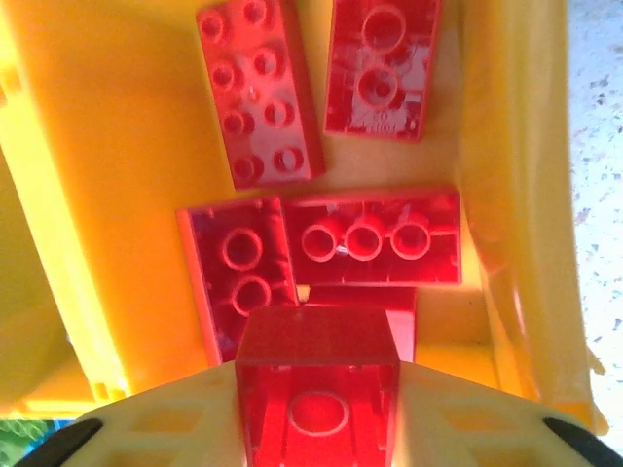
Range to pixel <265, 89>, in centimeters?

around 13.0 centimeters

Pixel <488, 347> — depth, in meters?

around 0.151 meters

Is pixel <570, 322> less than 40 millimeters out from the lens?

no

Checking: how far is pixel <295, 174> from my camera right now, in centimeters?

around 13.6 centimeters

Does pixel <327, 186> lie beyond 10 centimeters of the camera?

yes

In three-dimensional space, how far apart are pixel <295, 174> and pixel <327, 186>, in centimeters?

around 2.0 centimeters

